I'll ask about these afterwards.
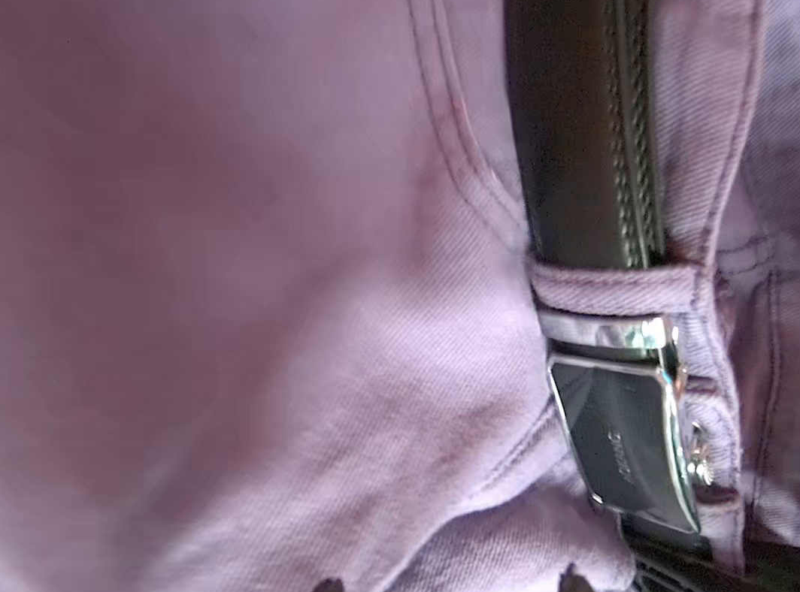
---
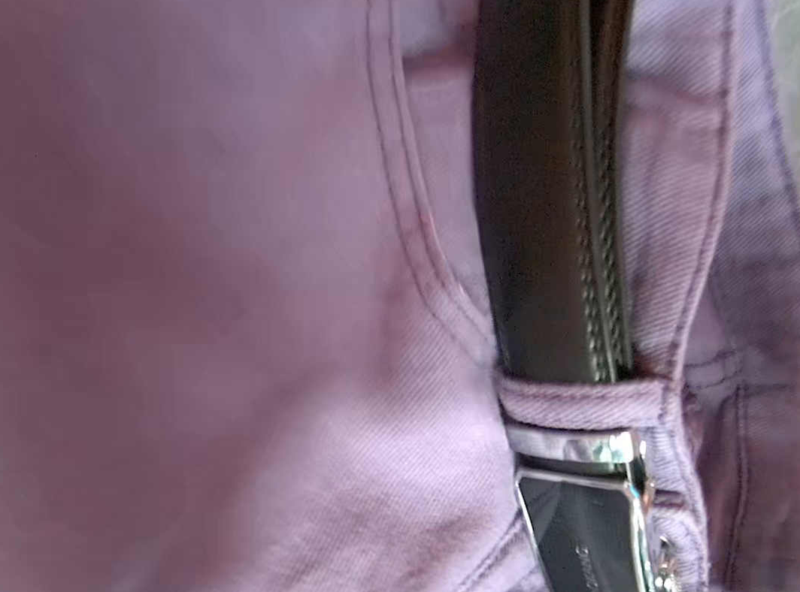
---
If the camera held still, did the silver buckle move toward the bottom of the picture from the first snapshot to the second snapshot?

yes

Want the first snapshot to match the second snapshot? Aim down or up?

up

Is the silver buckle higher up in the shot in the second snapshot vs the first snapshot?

no

